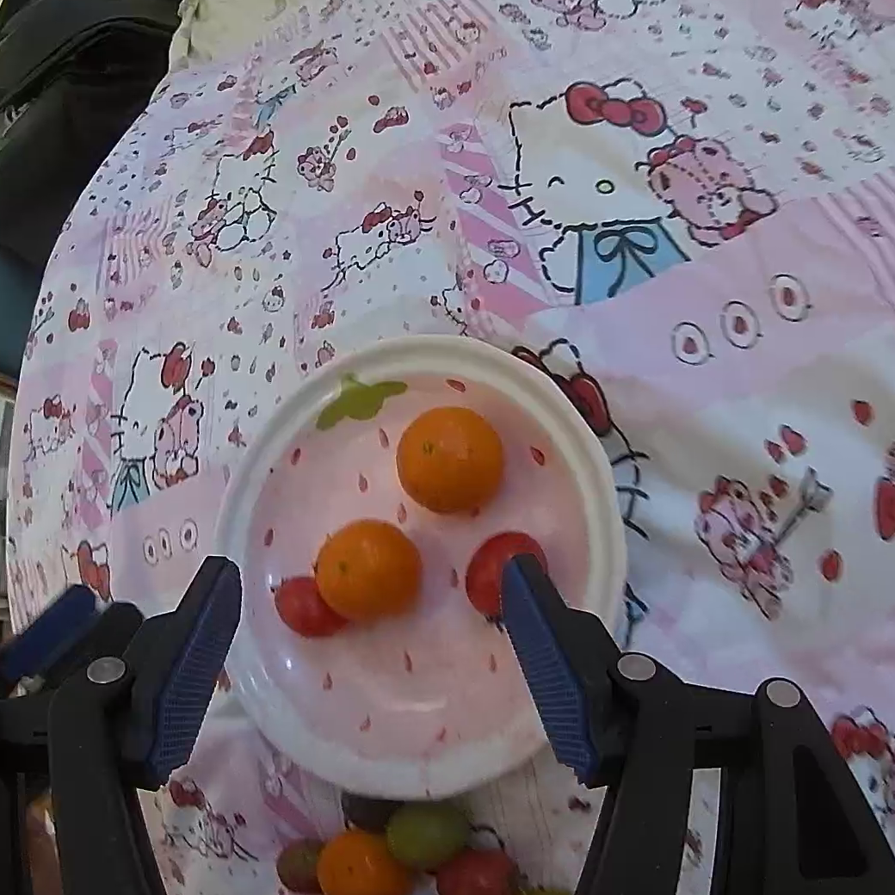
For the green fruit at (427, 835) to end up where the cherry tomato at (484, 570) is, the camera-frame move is 2 centimeters right, 11 centimeters up and 3 centimeters forward.
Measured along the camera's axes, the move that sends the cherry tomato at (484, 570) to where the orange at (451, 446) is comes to 1 centimeter left, 5 centimeters up and 1 centimeter forward.
